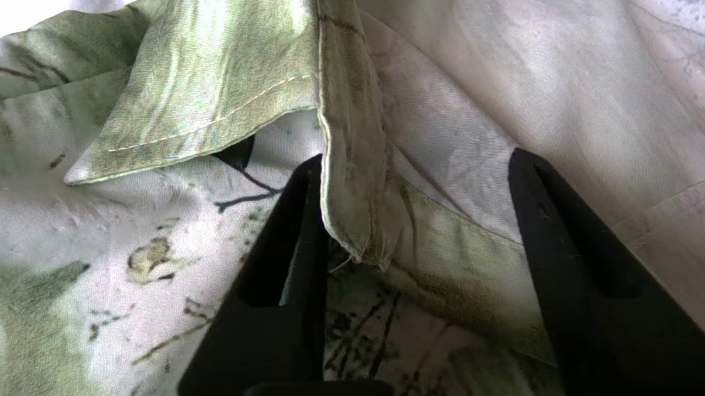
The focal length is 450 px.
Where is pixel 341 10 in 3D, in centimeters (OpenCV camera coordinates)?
(-0.2, -4.0, 9.6)

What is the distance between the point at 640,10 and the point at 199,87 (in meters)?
0.160

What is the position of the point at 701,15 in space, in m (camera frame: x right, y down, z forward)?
(0.133, -0.070, 0.162)

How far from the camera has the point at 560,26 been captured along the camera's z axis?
151 millimetres

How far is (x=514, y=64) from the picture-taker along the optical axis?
0.146 metres

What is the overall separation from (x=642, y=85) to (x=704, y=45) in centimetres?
3.8

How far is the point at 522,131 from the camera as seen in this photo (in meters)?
0.136

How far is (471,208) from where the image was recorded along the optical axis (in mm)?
100

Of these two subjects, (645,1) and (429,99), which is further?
(645,1)

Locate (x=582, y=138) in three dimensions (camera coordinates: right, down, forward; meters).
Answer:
(0.072, -0.019, 0.136)

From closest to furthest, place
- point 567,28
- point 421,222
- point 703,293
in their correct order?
point 421,222 < point 703,293 < point 567,28

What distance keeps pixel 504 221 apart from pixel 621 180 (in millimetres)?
60

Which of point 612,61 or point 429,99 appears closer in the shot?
point 429,99

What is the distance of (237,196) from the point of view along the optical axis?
0.099m

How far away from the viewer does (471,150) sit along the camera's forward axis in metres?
0.103

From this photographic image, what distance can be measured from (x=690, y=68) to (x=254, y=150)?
0.155m

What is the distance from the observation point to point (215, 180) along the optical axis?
0.326ft

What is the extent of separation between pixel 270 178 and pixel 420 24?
8.1 cm

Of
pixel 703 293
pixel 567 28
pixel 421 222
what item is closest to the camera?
pixel 421 222

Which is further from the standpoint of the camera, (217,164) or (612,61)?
(612,61)

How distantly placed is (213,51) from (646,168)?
130 millimetres

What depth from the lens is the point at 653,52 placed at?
0.504 ft

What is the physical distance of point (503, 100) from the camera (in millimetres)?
140
